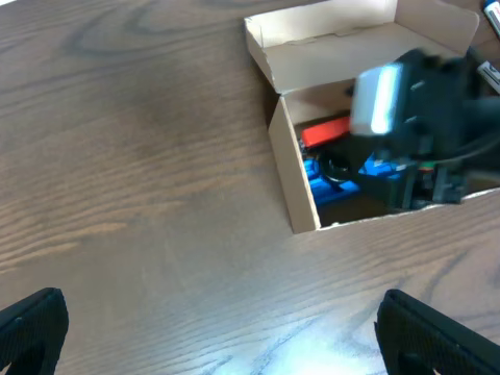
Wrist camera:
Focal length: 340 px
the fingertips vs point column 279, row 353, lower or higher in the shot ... Higher
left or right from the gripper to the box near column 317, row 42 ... Right
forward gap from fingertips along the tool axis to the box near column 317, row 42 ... 385 mm
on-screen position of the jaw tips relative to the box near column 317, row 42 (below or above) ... Below
